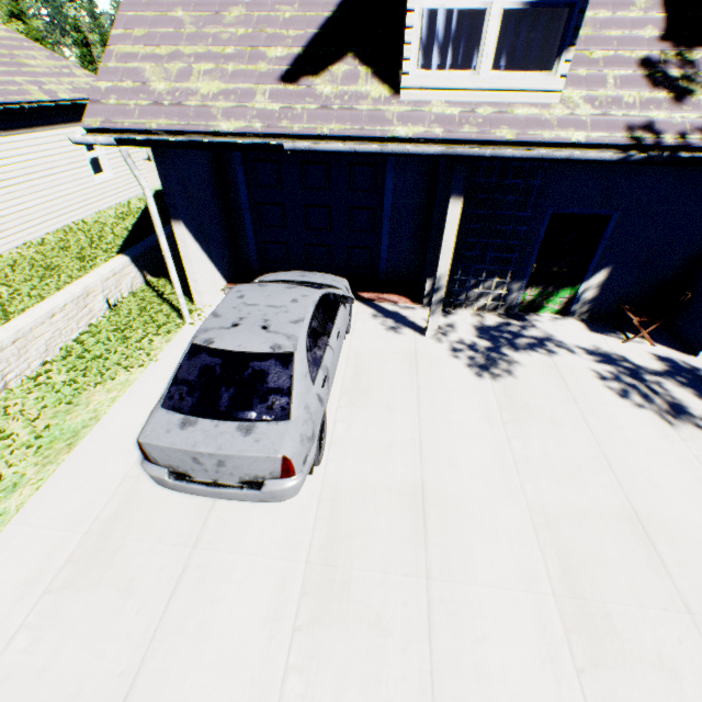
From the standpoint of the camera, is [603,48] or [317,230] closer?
[603,48]

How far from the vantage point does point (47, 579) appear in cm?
354

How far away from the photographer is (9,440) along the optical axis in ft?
16.1

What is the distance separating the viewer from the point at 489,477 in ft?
14.9

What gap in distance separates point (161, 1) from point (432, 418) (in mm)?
7911

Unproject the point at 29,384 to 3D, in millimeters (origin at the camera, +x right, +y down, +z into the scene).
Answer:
(-5328, 554, 5809)

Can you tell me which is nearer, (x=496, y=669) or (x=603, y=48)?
(x=496, y=669)

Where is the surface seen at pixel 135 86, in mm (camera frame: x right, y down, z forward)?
(-3233, -3974, 5266)

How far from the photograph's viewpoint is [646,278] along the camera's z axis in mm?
7027

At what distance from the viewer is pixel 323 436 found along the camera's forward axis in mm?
4816

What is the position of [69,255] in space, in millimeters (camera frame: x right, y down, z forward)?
(-7928, -2704, 9891)

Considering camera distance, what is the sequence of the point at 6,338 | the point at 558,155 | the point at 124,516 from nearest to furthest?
the point at 124,516
the point at 558,155
the point at 6,338

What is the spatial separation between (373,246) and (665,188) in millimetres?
5508

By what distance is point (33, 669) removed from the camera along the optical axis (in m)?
3.00

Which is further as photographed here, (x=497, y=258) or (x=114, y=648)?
(x=497, y=258)

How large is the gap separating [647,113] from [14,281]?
42.0 ft

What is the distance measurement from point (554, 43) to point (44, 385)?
903 cm

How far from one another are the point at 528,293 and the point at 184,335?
7203 mm

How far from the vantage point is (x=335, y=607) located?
11.1 feet

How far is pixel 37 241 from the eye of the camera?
1081cm

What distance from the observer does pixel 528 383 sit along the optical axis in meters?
5.97

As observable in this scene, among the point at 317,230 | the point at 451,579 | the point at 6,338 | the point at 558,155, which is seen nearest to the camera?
the point at 451,579

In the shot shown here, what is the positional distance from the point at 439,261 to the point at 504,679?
5.30 m
